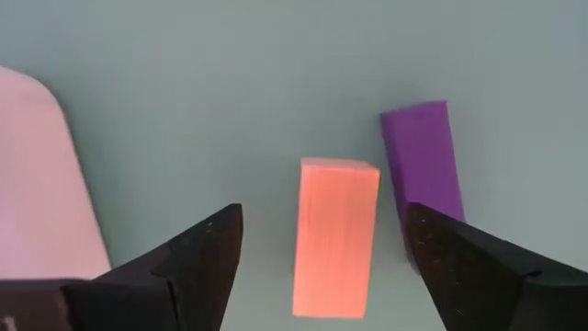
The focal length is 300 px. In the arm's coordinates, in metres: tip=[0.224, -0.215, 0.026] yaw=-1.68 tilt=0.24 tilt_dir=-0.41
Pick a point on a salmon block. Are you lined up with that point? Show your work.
Salmon block: at (335, 236)
Going straight down, the gripper lands at: (323, 220)
Gap right in the image ≈ 0.004 m
Gap up in the image ≈ -0.006 m
Image right, in the arm's axes = (cos(yaw), sin(yaw)) = (cos(-1.68), sin(-1.68)) = (-0.109, -0.994)
Image up, in the arm's axes = (-sin(yaw), cos(yaw)) = (0.994, -0.109)
Move = gap right · image right + gap up · image up = 0.004 · (-0.109, -0.994) + (-0.006) · (0.994, -0.109) = (-0.006, -0.003) m
New position = tip + move = (0.224, -0.215) + (-0.006, -0.003) = (0.218, -0.218) m
Length of the move = √((-0.006)² + (-0.003)²) = 0.007 m
Lined up (within 0.02 m)? 0.007 < 0.02, so yes
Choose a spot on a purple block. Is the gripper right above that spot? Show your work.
Purple block: at (425, 175)
Going straight down, the gripper lands at: (323, 220)
Gap right in the image ≈ 0.042 m
Gap up in the image ≈ 0.015 m
Image right, in the arm's axes = (cos(yaw), sin(yaw)) = (cos(-1.68), sin(-1.68)) = (-0.109, -0.994)
Image up, in the arm's axes = (-sin(yaw), cos(yaw)) = (0.994, -0.109)
Move = gap right · image right + gap up · image up = 0.042 · (-0.109, -0.994) + 0.015 · (0.994, -0.109) = (0.010, -0.043) m
New position = tip + move = (0.224, -0.215) + (0.010, -0.043) = (0.234, -0.258) m
Length of the move = √(0.010² + (-0.043)²) = 0.044 m
Lined up (within 0.02 m)? 0.044 ≥ 0.02, so no
